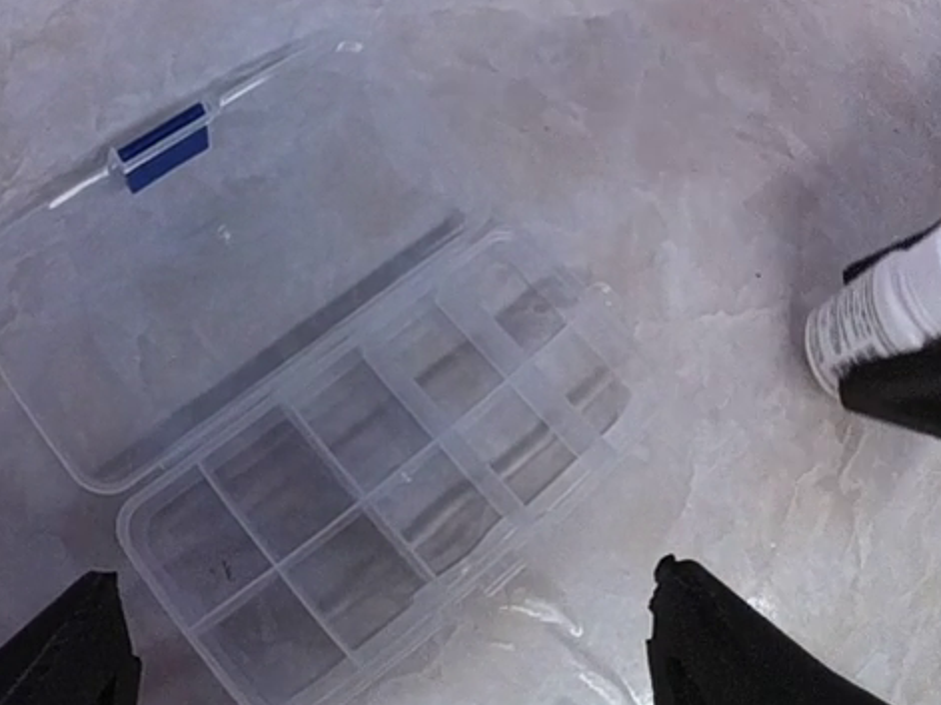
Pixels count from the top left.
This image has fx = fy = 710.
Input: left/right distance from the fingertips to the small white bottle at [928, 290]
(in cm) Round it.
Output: About 14 cm to the right.
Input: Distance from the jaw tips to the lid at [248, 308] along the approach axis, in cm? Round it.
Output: Still 10 cm.
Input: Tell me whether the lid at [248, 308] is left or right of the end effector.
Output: Left, that's it.
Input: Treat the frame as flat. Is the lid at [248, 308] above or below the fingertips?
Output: In the frame, the lid at [248, 308] is above the fingertips.
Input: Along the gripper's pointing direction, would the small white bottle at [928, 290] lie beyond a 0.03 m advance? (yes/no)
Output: Yes
